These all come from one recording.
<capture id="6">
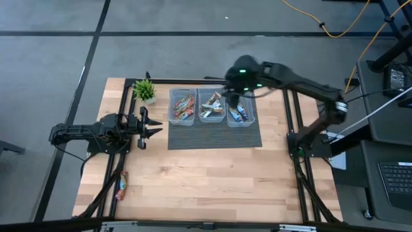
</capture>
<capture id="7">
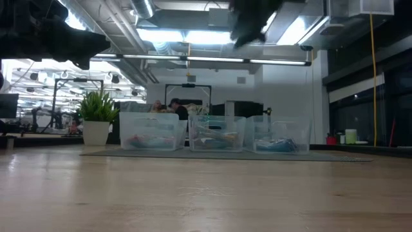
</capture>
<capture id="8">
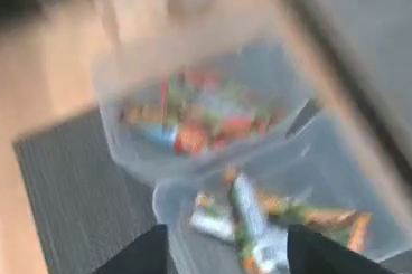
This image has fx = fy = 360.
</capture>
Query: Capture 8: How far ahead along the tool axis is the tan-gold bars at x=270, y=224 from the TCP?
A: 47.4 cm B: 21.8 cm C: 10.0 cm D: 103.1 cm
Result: B
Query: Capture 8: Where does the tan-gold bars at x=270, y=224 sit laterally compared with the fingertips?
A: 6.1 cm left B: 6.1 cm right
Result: B
